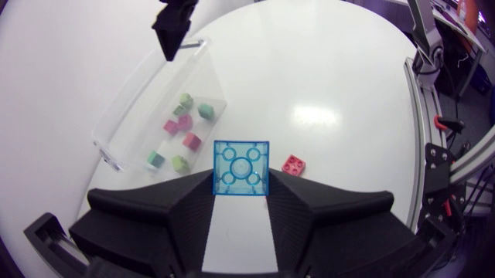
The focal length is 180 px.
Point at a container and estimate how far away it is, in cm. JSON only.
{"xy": [164, 79], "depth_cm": 41.0}
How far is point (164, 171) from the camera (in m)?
0.289
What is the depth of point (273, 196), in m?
0.086
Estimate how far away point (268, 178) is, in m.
0.098
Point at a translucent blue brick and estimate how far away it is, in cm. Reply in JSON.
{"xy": [241, 157], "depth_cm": 10.0}
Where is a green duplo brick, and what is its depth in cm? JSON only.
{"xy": [179, 162], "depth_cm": 32.4}
